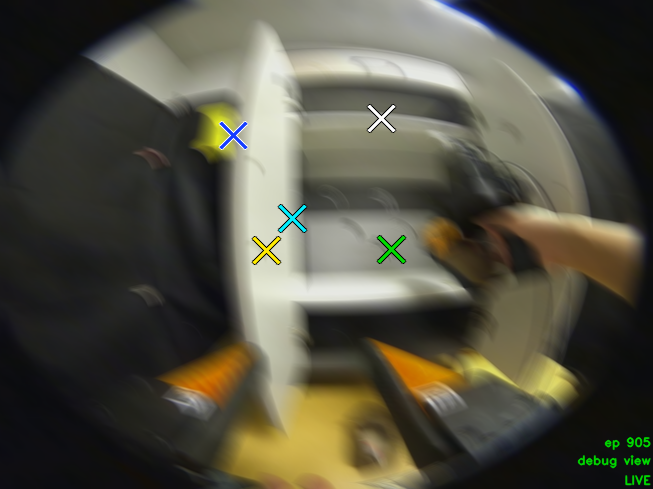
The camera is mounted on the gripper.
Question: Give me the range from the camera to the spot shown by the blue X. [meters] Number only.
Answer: 0.170

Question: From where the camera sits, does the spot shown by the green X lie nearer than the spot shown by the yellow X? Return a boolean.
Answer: False

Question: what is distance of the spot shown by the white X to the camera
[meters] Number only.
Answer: 0.427

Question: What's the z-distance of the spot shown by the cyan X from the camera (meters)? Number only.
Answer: 0.398

